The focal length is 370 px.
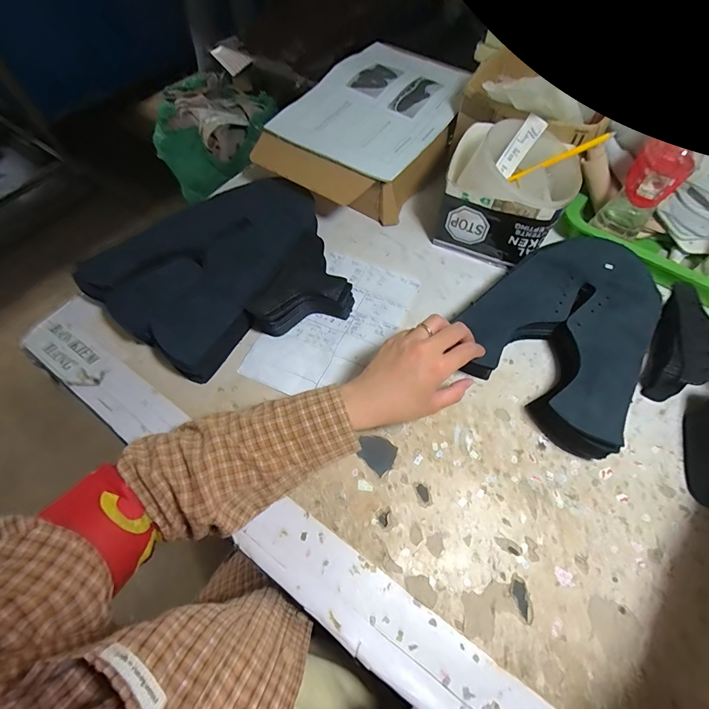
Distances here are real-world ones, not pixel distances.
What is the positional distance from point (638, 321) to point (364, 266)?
319 mm

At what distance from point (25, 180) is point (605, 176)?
249.2 cm

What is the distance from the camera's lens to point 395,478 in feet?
1.190

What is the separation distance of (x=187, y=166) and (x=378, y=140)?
2.647 feet

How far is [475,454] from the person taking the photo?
37.4 cm

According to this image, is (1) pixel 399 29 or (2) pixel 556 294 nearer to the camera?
(2) pixel 556 294

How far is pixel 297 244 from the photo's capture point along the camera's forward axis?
46.2cm

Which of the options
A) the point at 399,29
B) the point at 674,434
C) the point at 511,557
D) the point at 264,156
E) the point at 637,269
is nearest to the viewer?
the point at 511,557

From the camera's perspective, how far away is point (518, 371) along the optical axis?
1.380 ft

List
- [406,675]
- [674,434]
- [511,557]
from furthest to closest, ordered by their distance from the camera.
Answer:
[674,434] → [511,557] → [406,675]

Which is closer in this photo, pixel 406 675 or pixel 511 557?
pixel 406 675

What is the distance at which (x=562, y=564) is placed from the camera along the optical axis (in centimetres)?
32.8

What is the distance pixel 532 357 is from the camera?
43.0 centimetres

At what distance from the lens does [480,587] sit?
31.9cm

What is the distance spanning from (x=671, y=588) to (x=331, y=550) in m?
0.298

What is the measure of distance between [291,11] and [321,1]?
0.137 metres

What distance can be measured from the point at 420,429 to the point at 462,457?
0.049 meters

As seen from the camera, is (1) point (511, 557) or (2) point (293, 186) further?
(2) point (293, 186)

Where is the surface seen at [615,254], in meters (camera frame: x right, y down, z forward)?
(0.313, -0.119, 0.442)

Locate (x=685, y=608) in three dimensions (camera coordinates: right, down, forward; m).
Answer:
(0.281, 0.215, 0.313)

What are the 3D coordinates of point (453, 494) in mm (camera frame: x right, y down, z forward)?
(95, 136, 357)

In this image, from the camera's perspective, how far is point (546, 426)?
388mm

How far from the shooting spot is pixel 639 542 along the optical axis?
1.100ft
